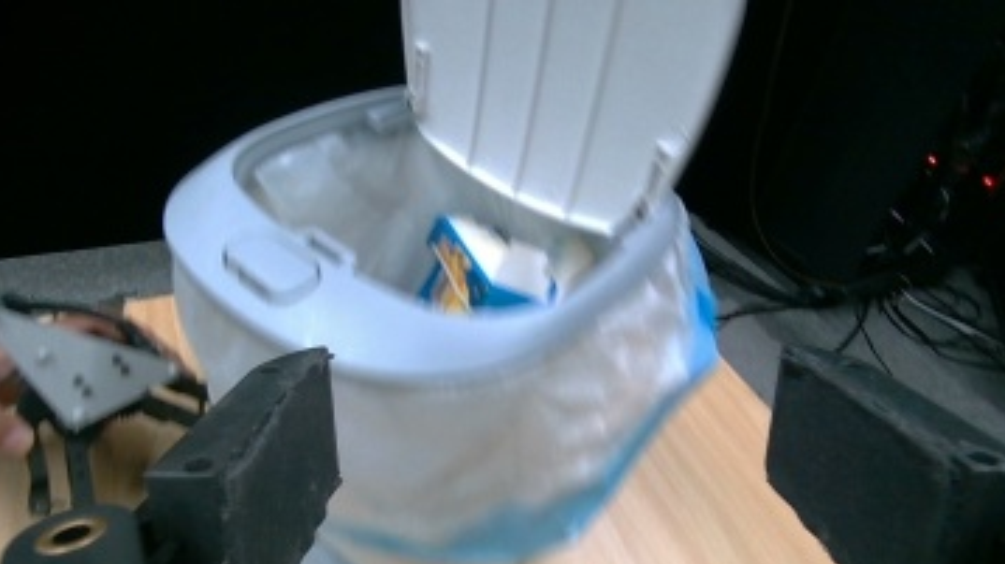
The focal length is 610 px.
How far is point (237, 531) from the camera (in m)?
0.065
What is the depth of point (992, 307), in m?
1.680
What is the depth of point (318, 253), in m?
0.217
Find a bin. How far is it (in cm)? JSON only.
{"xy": [506, 402], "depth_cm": 20.9}
